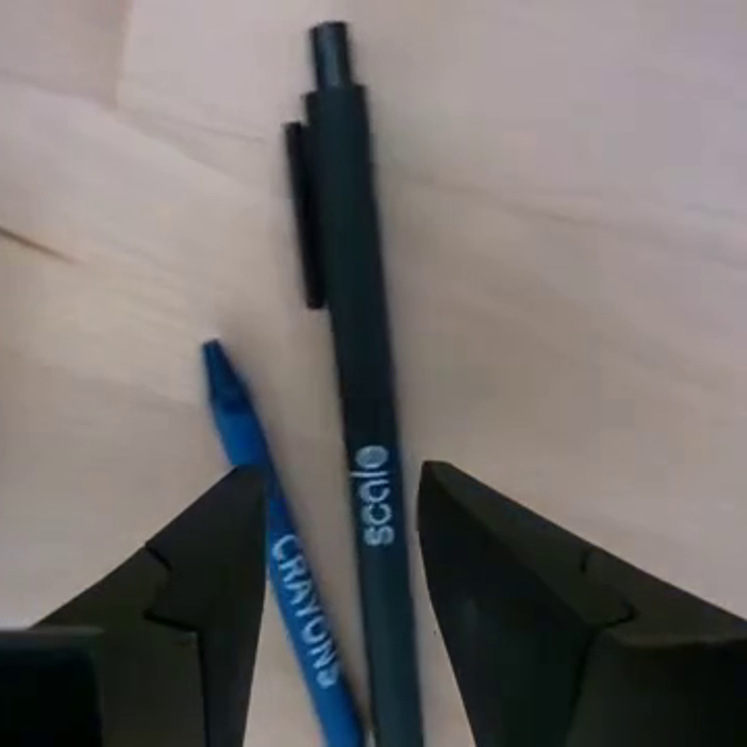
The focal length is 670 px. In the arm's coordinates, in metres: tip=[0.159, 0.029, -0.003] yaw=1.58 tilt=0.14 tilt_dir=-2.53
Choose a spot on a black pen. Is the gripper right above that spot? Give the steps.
Black pen: pixel (355, 374)
Where the gripper would land: (337, 478)
Offset right in the image ≈ 0.003 m
Offset up in the image ≈ 0.019 m
Image right, in the arm's axes = (cos(yaw), sin(yaw)) = (cos(1.58), sin(1.58)) = (-0.009, 1.000)
Image up, in the arm's axes = (-sin(yaw), cos(yaw)) = (-1.000, -0.009)
Move = offset right · image right + offset up · image up = 0.003 · (-0.009, 1.000) + 0.019 · (-1.000, -0.009) = (-0.019, 0.003) m
New position = tip + move = (0.159, 0.029) + (-0.019, 0.003) = (0.140, 0.032) m
Distance to move = √((-0.019)² + 0.003²) = 0.019 m
Lined up (within 0.02 m)? 0.019 < 0.02, so yes
